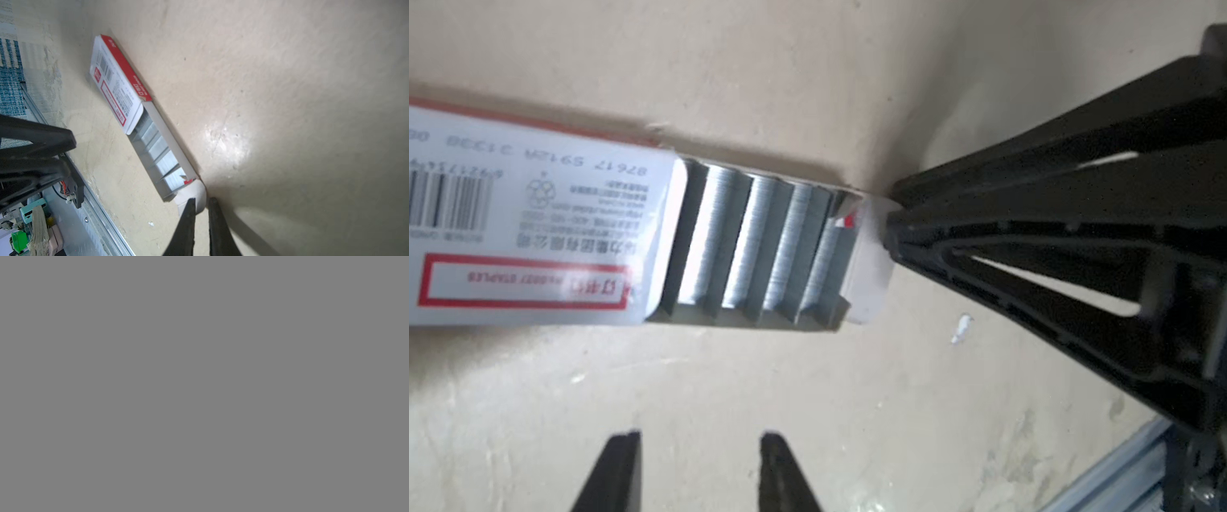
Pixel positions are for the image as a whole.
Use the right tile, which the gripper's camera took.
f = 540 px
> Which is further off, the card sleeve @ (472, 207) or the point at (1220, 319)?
the point at (1220, 319)
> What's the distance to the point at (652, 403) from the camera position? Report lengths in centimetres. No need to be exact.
15 centimetres
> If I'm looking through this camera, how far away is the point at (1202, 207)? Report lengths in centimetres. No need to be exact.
12 centimetres
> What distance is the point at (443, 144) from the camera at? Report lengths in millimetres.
89 millimetres
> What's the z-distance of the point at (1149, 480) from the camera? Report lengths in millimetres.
362 millimetres
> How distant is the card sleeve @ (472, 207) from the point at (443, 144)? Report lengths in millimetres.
13 millimetres
